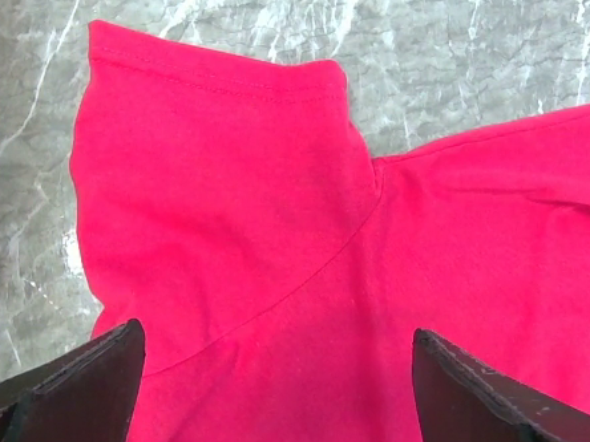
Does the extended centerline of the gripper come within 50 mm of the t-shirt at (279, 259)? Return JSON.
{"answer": false}
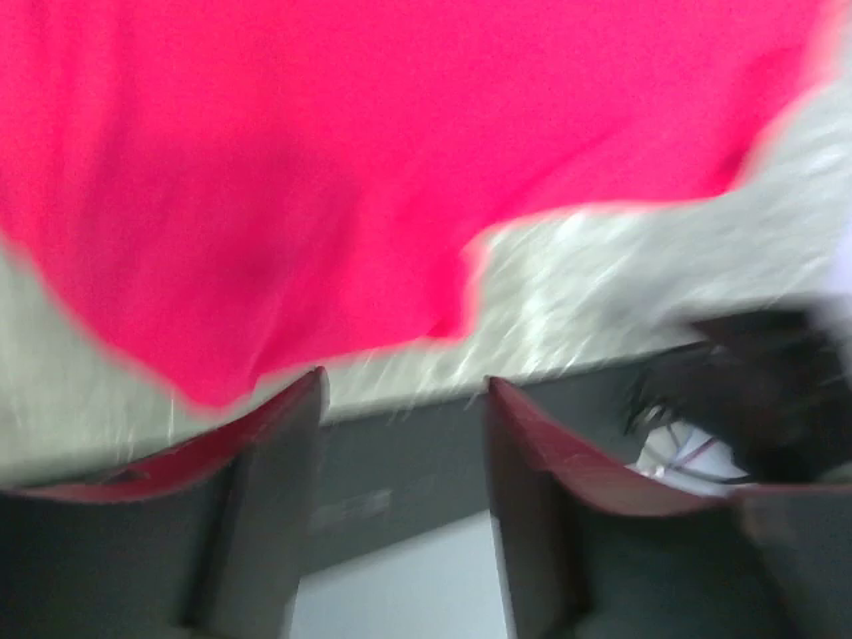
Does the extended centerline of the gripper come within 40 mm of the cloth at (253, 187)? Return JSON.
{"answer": false}
